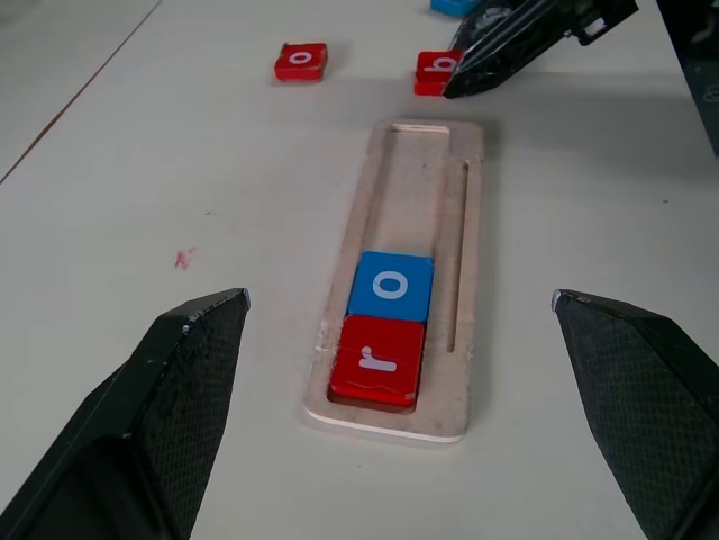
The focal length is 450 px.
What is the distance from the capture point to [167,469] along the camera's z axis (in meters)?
0.064

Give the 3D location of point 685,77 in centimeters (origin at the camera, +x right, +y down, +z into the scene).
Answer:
(18.6, -11.1, 25.1)

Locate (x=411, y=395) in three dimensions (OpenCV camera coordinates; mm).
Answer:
(18, 43, 153)

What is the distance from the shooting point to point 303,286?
19.1 centimetres

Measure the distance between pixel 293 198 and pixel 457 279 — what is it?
91 mm

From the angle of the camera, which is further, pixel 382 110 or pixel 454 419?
pixel 382 110

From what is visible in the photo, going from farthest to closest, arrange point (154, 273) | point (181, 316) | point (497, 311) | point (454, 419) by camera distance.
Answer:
point (154, 273) > point (497, 311) > point (454, 419) > point (181, 316)

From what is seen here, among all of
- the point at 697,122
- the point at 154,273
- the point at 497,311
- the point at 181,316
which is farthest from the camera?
the point at 697,122

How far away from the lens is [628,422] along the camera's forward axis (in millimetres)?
75

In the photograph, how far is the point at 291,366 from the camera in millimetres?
171

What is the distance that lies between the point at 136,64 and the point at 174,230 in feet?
0.545

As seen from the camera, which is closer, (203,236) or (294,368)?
(294,368)

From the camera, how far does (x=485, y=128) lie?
237 mm

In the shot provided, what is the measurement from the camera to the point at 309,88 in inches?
10.78

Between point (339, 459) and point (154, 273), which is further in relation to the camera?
point (154, 273)

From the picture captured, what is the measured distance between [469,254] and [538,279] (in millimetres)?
30

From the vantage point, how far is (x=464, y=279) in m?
0.182

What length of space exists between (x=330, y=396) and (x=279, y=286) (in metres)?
0.056

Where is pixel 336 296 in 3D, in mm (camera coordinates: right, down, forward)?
(-10, 10, 180)

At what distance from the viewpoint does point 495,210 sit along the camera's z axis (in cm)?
20.5

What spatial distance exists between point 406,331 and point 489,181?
0.094 m

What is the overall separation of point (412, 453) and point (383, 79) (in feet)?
0.718

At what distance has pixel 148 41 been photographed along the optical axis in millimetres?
321
